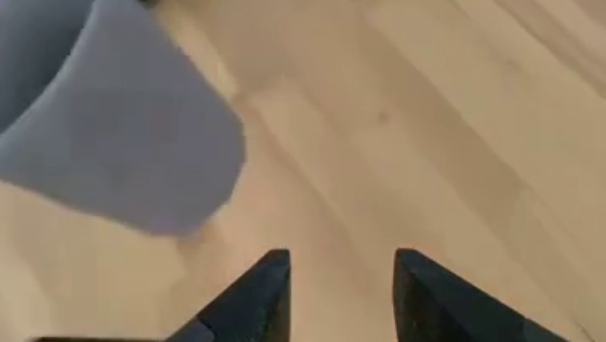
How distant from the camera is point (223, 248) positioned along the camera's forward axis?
0.51 meters

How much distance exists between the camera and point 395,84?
51.1cm

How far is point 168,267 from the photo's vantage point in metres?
0.52

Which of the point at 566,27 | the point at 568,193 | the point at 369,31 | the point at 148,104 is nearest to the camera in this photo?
the point at 148,104

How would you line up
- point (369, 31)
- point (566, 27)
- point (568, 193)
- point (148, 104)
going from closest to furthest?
point (148, 104) → point (568, 193) → point (566, 27) → point (369, 31)

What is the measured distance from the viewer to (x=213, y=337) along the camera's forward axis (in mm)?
68

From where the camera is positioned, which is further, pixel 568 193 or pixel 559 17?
pixel 559 17

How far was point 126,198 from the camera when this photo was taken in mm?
209

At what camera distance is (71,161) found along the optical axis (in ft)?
0.60

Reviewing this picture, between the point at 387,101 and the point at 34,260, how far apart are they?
0.40 meters

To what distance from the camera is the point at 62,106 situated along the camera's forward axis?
17.0 centimetres

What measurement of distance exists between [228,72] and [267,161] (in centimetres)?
11.3

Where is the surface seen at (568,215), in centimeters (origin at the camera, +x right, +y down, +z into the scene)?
(21.1, 3.5, 43.4)

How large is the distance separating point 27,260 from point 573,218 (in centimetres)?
52.6

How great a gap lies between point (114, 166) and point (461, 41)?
0.40 metres

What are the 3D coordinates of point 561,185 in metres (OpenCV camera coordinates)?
(0.209, 0.012, 0.443)

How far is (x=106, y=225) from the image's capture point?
55.1 cm

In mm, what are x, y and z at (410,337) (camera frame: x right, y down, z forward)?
(19, 29, 94)

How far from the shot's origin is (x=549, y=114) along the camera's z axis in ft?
1.52

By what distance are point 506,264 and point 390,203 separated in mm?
105

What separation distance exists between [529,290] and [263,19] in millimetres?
369

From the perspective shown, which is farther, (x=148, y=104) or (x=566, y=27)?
(x=566, y=27)

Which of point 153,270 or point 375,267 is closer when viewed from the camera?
point 375,267
